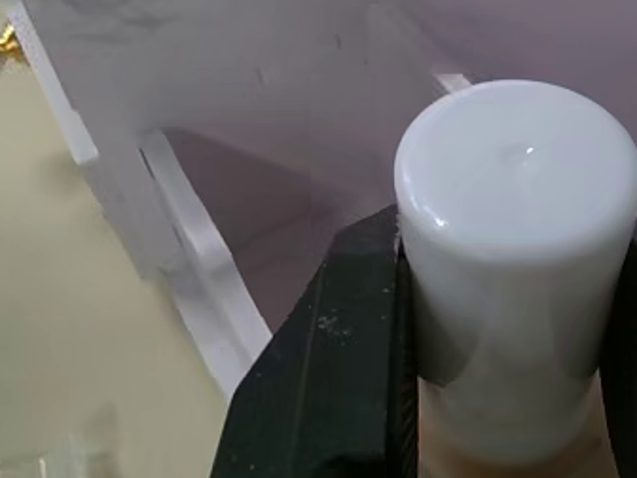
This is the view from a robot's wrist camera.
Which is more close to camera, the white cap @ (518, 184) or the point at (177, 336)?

Going with the white cap @ (518, 184).

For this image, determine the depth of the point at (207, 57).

It's about 138 millimeters away.

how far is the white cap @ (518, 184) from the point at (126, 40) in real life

Estimated: 84 millimeters.

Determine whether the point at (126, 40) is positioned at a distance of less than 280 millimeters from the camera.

Yes.

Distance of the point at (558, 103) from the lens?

Roughly 76 millimeters from the viewpoint.

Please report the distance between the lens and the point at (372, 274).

76 millimeters.

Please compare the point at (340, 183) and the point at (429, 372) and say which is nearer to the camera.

The point at (429, 372) is closer to the camera.

